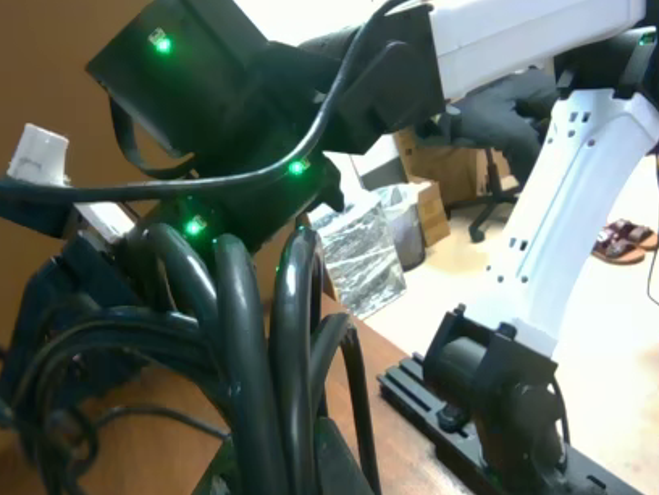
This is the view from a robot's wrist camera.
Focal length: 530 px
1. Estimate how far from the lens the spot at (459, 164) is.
2.75 metres or so.
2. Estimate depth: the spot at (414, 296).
2.31 metres from the camera.
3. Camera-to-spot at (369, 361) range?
Looks like 0.69 metres.
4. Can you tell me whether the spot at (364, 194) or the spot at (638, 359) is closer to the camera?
That's the spot at (638, 359).
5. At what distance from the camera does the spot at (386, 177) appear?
I'd say 2.63 metres.
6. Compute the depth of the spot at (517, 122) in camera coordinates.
I'd estimate 2.16 metres.
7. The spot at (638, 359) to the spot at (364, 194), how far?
My estimate is 1.21 metres.
